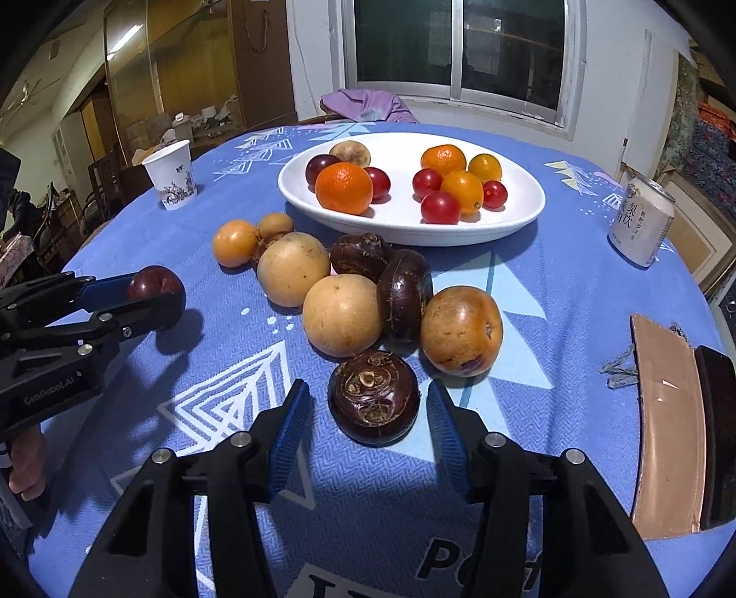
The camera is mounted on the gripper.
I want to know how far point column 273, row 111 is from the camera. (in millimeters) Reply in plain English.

The photo places point column 273, row 111 at a depth of 1031mm.

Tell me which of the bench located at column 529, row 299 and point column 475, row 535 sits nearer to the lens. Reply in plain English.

In this photo, of the bench located at column 529, row 299 and point column 475, row 535, the one closer to the camera is point column 475, row 535.

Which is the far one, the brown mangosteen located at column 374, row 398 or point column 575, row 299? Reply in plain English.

Of the brown mangosteen located at column 374, row 398 and point column 575, row 299, the more distant from the viewpoint is point column 575, row 299.

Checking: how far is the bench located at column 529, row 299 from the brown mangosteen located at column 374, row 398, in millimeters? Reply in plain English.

Going straight from the bench located at column 529, row 299 to the brown mangosteen located at column 374, row 398 covers 130mm.

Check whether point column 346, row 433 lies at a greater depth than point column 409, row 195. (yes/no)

No.

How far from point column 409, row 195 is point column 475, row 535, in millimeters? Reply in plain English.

In the real scene, point column 475, row 535 and point column 409, row 195 are separated by 263mm, point to point.

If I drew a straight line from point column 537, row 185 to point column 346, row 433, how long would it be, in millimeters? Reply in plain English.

Straight-line distance, point column 537, row 185 to point column 346, row 433: 270mm.

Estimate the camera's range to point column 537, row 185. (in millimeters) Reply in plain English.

Point column 537, row 185 is at a depth of 221mm.

